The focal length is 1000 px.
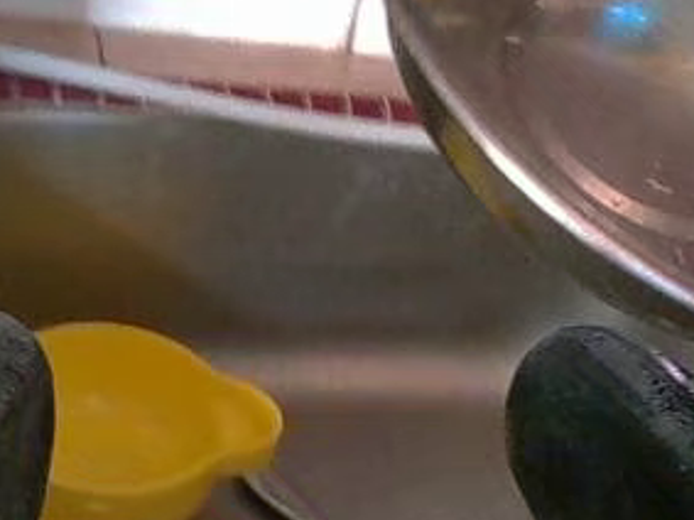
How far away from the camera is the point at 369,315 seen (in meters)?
0.512

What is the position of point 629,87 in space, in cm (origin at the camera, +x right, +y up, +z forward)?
(6.5, 4.0, 24.6)

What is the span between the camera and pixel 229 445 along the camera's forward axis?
0.406 meters

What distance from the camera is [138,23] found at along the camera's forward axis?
1.606ft

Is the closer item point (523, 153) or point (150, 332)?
point (523, 153)

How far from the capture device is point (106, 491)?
360mm

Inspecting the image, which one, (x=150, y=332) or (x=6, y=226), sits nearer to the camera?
(x=6, y=226)

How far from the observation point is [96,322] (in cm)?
45.2

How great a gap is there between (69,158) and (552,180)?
297 mm

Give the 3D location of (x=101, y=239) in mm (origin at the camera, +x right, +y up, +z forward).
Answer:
(-112, 9, 441)

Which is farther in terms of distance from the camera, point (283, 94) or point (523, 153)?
point (283, 94)

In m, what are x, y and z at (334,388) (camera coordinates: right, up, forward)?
(-0.007, -0.067, 0.509)

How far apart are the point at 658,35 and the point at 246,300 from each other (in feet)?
0.889

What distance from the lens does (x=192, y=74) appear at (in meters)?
0.458

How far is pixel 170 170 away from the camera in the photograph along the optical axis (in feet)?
1.436

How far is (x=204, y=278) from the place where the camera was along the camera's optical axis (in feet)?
1.547

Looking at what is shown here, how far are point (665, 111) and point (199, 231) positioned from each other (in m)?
0.256

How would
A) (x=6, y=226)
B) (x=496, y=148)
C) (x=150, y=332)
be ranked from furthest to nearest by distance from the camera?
(x=150, y=332), (x=6, y=226), (x=496, y=148)

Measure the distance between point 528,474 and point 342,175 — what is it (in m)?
0.363

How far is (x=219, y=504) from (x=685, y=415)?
1.220 ft

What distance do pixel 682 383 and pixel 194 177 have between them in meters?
0.371

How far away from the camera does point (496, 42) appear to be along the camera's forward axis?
0.760ft

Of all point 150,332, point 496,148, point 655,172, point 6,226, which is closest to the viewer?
point 496,148
